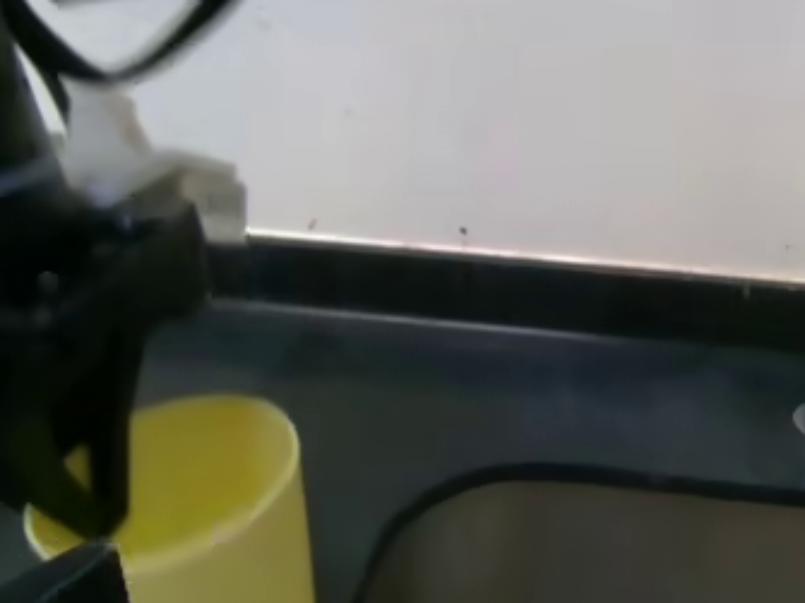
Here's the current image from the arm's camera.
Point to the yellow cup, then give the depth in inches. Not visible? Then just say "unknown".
(212, 556), 8 inches
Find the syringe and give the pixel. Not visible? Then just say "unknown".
unknown
